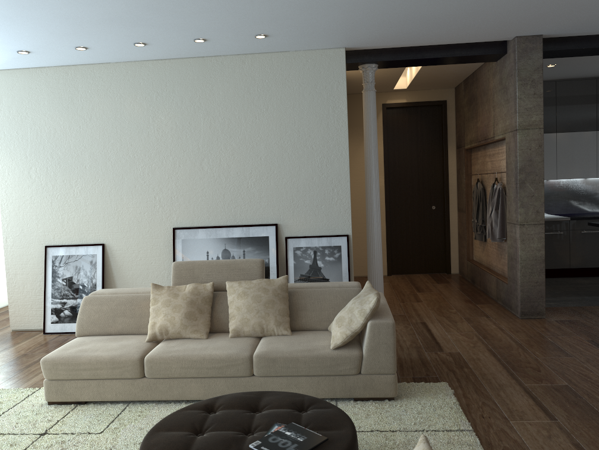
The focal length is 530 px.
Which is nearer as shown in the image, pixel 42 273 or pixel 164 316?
pixel 164 316

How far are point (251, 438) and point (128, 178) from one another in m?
4.13

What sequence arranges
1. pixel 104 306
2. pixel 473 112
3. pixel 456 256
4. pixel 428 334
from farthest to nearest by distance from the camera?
pixel 456 256, pixel 473 112, pixel 428 334, pixel 104 306

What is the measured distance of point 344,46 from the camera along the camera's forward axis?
562 centimetres

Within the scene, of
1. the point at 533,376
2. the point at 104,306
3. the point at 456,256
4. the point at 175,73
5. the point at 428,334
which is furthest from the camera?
the point at 456,256

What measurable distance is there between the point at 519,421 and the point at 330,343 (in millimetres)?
1318

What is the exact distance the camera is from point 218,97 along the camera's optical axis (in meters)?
5.79

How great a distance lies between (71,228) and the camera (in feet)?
19.8

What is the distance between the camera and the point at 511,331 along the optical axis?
528cm

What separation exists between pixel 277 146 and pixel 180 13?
1.83m

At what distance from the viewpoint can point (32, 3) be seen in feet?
13.1

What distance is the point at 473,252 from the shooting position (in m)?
8.02

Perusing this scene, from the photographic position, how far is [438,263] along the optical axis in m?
8.73

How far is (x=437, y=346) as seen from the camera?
4903mm

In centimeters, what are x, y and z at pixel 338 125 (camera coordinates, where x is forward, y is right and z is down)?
(571, 42, -107)

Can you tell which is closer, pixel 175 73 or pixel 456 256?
pixel 175 73

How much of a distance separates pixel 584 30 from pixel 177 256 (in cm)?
491

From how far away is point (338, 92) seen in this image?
5.69m

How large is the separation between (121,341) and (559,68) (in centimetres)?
664

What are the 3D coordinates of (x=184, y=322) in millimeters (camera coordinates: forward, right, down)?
(4075, -889, 751)

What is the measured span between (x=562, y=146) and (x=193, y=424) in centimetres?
747

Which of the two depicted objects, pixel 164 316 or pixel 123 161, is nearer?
pixel 164 316

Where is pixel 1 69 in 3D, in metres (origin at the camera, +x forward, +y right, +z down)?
(5.95, -3.36, -1.75)
